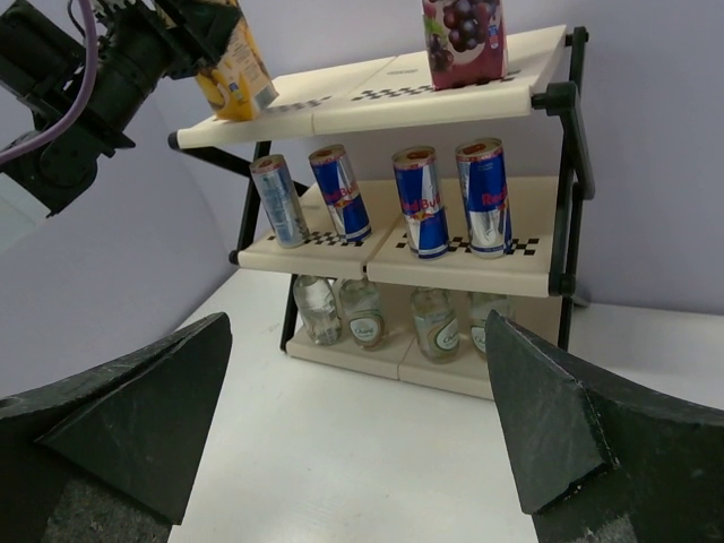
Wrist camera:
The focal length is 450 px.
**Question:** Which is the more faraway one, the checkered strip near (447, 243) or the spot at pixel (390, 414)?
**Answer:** the spot at pixel (390, 414)

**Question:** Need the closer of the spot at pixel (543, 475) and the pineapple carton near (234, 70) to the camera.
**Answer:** the spot at pixel (543, 475)

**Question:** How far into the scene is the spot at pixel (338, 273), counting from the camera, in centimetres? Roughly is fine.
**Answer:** 62 cm

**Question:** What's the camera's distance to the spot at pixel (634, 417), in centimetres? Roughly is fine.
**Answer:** 7 cm

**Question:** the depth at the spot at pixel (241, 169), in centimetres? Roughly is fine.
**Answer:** 69 cm

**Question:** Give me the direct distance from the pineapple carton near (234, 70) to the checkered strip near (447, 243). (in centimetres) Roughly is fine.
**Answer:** 32 cm

